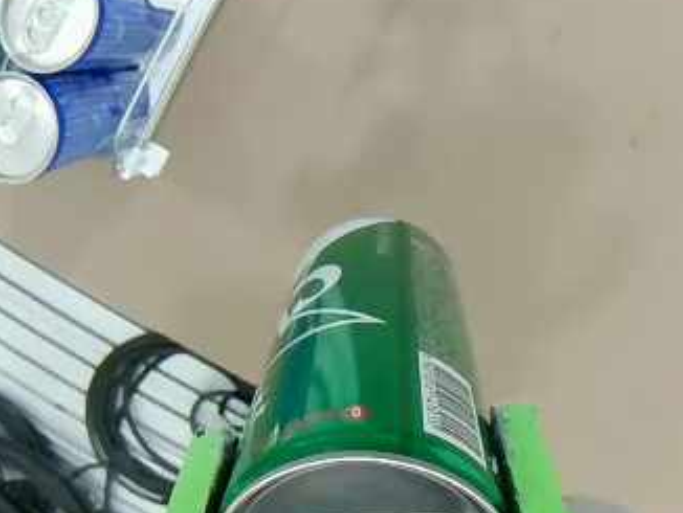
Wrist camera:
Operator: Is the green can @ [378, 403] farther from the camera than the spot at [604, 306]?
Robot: No.
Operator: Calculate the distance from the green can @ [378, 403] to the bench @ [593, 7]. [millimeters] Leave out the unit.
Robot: 378
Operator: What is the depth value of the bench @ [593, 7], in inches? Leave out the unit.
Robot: 16.6
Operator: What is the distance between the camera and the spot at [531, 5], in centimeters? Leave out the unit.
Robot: 42.6
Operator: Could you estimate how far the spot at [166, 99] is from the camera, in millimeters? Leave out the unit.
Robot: 453
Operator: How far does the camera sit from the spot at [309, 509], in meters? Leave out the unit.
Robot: 0.113
